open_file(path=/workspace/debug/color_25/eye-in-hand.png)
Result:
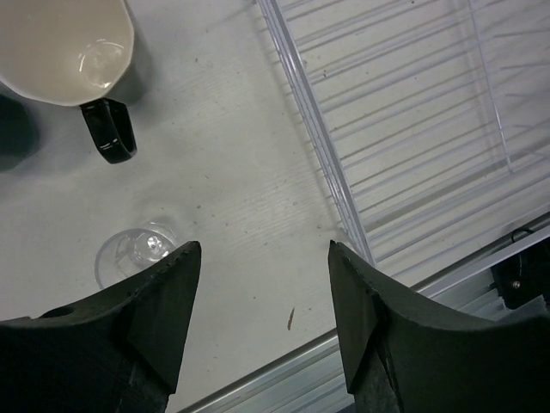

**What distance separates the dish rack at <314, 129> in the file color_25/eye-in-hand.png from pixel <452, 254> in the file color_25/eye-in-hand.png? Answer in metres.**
Approximately 0.22m

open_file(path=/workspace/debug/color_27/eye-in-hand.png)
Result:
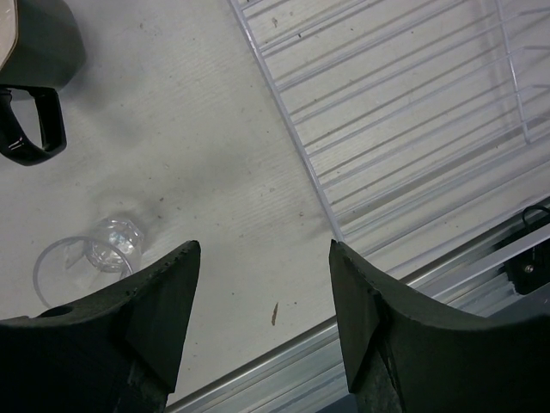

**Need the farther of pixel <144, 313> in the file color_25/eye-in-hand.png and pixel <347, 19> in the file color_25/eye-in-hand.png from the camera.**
Pixel <347, 19> in the file color_25/eye-in-hand.png

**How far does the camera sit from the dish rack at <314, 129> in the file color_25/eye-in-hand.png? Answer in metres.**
Approximately 0.33m

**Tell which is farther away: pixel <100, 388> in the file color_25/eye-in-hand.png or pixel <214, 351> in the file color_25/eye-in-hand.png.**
Pixel <214, 351> in the file color_25/eye-in-hand.png

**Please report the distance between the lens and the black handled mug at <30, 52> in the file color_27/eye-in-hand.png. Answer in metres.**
Approximately 0.16m

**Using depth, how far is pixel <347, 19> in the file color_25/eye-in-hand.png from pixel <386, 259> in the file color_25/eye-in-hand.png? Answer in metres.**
Approximately 0.25m

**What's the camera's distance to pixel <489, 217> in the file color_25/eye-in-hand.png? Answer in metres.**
Approximately 0.39m

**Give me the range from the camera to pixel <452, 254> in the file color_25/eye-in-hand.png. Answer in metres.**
Approximately 0.39m

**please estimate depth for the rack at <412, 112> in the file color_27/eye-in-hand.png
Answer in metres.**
Approximately 0.30m

